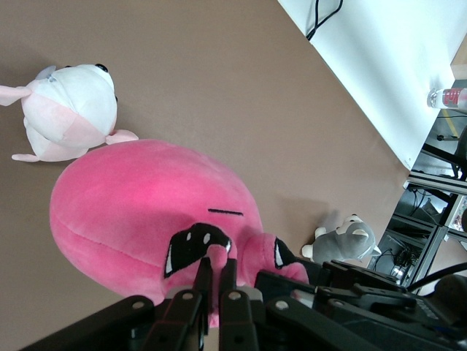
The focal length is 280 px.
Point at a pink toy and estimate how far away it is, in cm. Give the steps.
Pixel: (139, 213)
Endpoints: (54, 187), (306, 275)
Span in pixels = sqrt((306 - 54)**2 + (275 - 187)**2) = 267 px
True span ~ 18.6 cm
Distance = focal length * true span / span in pixels = 280 * 18.6 / 267 = 19.5 cm
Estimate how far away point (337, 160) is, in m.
0.871
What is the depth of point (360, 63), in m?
0.826
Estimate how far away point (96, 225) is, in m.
0.180
